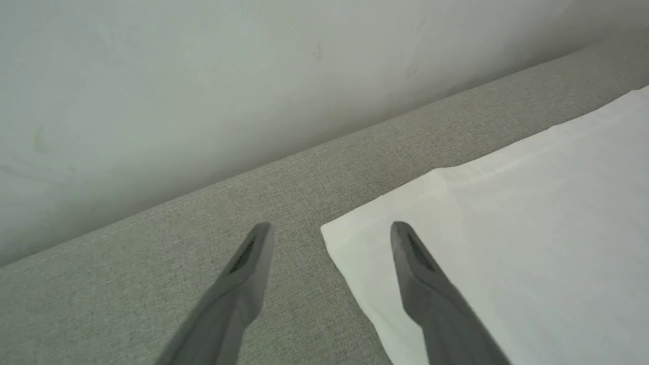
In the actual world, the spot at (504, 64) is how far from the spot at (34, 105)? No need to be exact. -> Roughly 18 inches
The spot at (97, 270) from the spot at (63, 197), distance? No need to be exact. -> Roughly 6 inches
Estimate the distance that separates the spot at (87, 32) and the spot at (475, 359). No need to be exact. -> Roughly 10 inches
